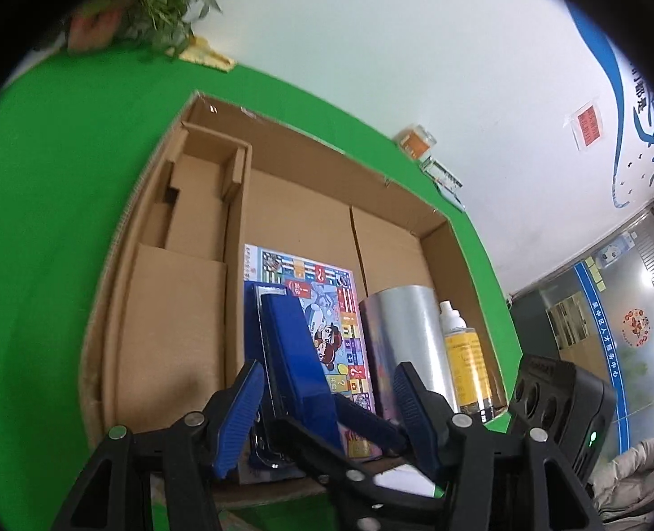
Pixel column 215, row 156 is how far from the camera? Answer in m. 0.242 metres
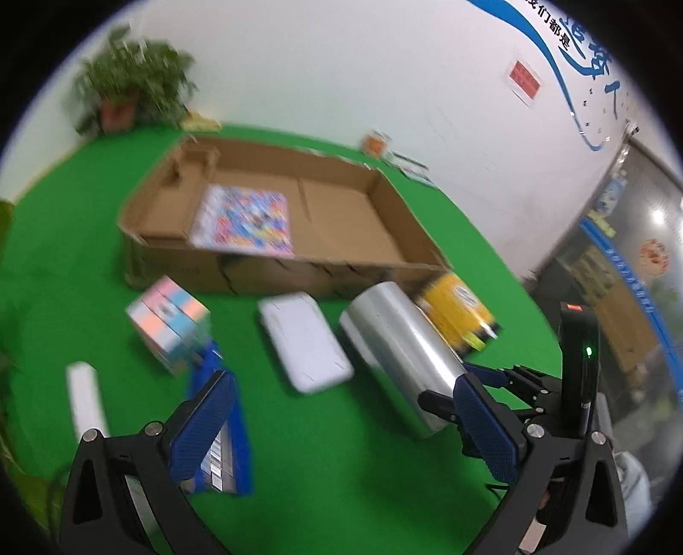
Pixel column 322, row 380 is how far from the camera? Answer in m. 0.257 metres
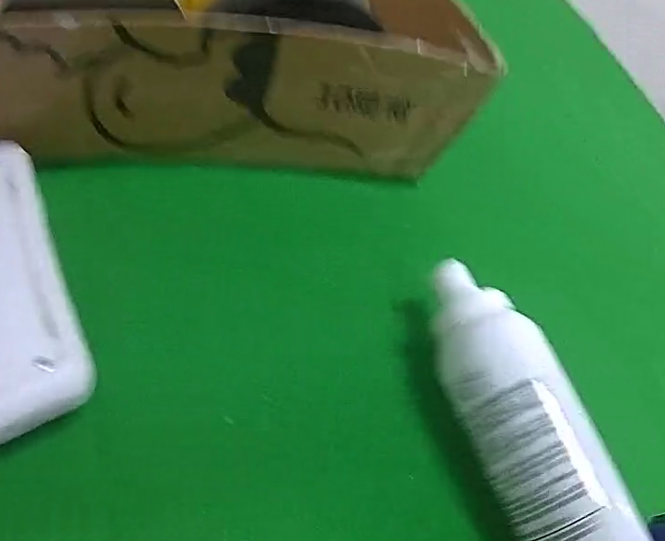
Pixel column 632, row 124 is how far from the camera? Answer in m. 0.582 metres
